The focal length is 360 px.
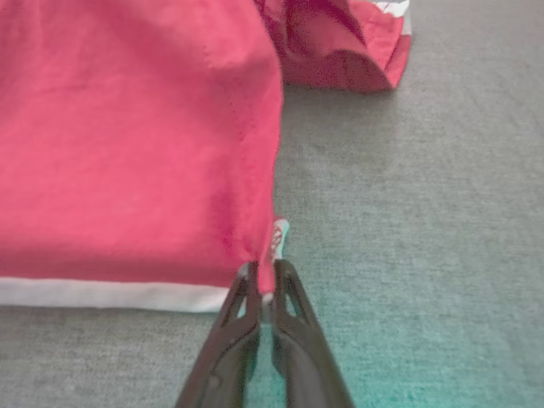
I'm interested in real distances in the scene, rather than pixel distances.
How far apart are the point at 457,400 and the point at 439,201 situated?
75 mm

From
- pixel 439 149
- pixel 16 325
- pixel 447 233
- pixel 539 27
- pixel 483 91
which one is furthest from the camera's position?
pixel 539 27

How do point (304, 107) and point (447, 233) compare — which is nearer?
point (447, 233)

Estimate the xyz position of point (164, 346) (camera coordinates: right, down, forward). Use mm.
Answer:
(-31, 41, 99)

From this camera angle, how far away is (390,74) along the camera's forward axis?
0.20m

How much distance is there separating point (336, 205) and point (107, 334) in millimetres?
90

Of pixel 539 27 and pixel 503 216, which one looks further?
pixel 539 27

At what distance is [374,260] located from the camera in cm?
12.5

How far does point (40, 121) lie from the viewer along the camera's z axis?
12.5cm

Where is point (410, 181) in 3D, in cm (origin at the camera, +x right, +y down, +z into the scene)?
(5.6, -0.9, 15.0)

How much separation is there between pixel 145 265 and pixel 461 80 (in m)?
0.19

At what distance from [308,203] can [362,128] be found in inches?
2.10

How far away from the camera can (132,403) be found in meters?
0.09

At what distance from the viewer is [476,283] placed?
12.2 cm

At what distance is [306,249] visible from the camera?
124 mm

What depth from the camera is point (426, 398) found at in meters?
0.10

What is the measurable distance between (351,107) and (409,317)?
105 mm

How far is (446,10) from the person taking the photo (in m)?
0.25

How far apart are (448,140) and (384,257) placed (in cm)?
7.5

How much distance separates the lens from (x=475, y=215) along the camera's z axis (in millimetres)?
141

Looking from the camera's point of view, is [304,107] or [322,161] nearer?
[322,161]

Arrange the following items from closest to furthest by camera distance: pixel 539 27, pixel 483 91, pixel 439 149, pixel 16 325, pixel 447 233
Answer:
pixel 16 325, pixel 447 233, pixel 439 149, pixel 483 91, pixel 539 27

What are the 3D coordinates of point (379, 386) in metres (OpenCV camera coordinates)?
(0.030, 0.052, 0.098)
